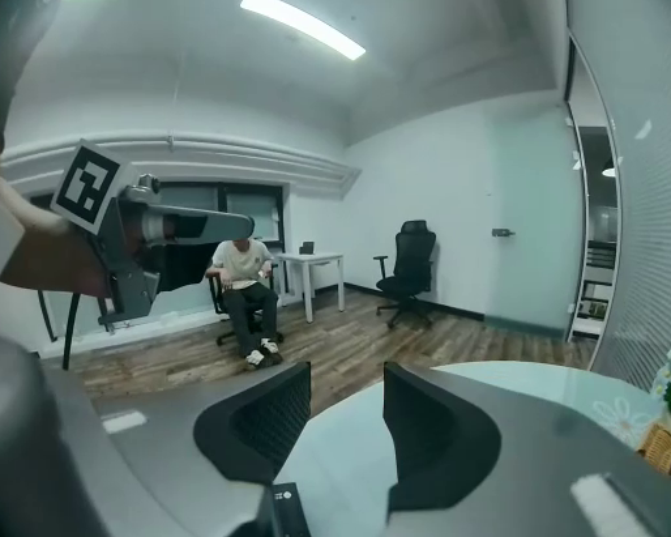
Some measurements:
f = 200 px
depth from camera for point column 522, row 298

Looks like 149.2 centimetres.

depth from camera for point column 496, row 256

Looks like 167.0 centimetres.

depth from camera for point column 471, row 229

Looks like 184.1 centimetres.

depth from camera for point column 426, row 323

Looks like 203.4 centimetres.

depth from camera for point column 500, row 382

Looks like 28.6 centimetres.

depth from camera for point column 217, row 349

Looks like 171.0 centimetres.

